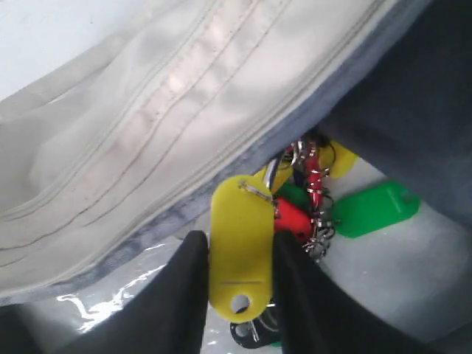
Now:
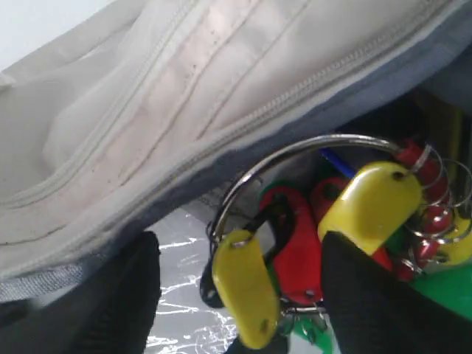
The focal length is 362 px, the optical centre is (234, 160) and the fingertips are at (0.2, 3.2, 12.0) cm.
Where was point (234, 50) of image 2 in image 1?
[186, 103]
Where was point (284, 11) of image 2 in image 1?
[219, 79]
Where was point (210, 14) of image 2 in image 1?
[170, 79]
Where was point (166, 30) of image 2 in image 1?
[137, 87]
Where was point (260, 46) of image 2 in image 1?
[202, 101]
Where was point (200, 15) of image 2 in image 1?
[162, 80]
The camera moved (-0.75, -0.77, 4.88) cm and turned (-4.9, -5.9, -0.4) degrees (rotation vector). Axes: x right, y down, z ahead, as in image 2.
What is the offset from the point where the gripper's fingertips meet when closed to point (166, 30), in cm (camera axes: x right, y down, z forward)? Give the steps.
Same point in image 1: (137, 87)
Lens distortion: small, but the shift is too small to rely on once the turn is undone
Depth ≈ 13.2 cm
Right of the camera = (x - centre x) · depth / focal length = (166 - 234) · 13.2 / 362 = -2.5 cm
Down from the camera = (y - centre y) · depth / focal length = (30 - 160) · 13.2 / 362 = -4.7 cm
From the fingertips = (right, down, depth) - fingertips = (-2.5, -4.7, 13.2) - (0.2, 3.2, 12.0) = (-2.7, -7.9, 1.2) cm
Would closing now pinch that exact spot? no
